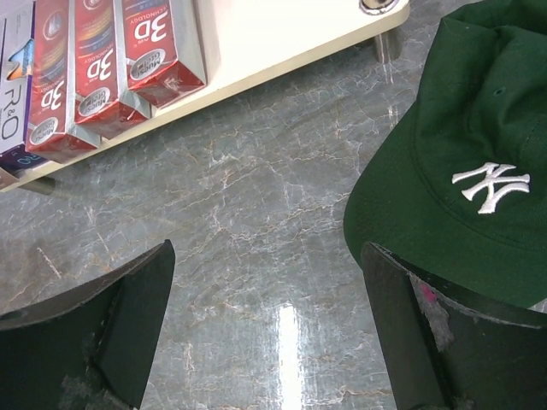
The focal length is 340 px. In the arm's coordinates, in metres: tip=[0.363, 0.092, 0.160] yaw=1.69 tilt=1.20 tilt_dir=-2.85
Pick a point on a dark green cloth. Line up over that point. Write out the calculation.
Dark green cloth: at (477, 113)
Going straight down, the gripper lands at: (339, 278)
Error right in the image ~ 0.110 m
Error up in the image ~ 0.099 m
Image right, in the arm's axes = (cos(yaw), sin(yaw)) = (cos(1.69), sin(1.69)) = (-0.119, 0.993)
Image up, in the arm's axes = (-sin(yaw), cos(yaw)) = (-0.993, -0.119)
Move = error right * image right + error up * image up = 0.110 * (-0.119, 0.993) + 0.099 * (-0.993, -0.119) = (-0.111, 0.097) m
New position = tip + move = (0.363, 0.092) + (-0.111, 0.097) = (0.252, 0.189) m
Length of the move = sqrt((-0.111)**2 + 0.097**2) = 0.147 m
Lined up before the move (within 0.02 m)? 0.147 >= 0.02, so no
